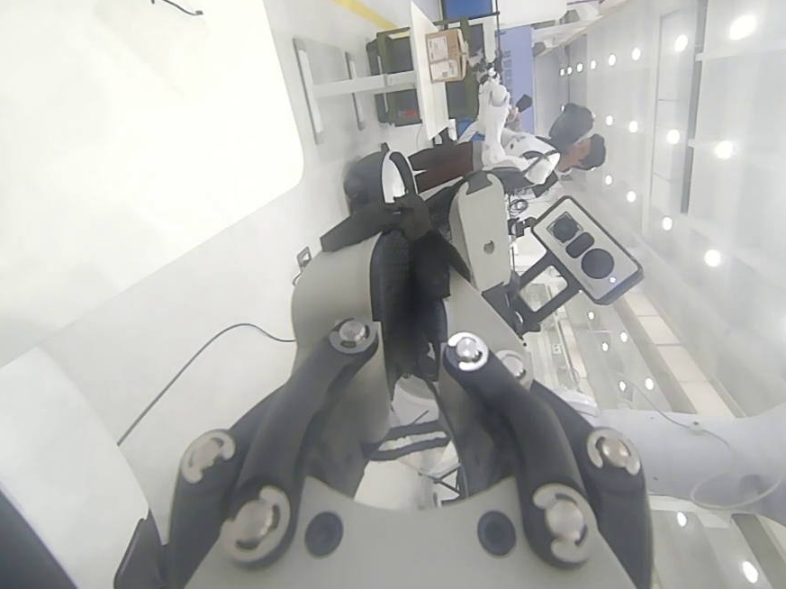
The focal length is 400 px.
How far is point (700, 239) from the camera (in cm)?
573.3
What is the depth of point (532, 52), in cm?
652.2
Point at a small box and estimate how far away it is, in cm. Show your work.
Location: (445, 47)
Opposite edges: (445, 30), (450, 80)
Size in pixels = √((450 - 445)² + (80 - 30)²) = 50 px
True size ≈ 23.2 cm
Depth = focal length · true size / size in pixels = 400 · 23.2 / 50 = 185.6 cm
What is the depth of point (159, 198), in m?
0.329
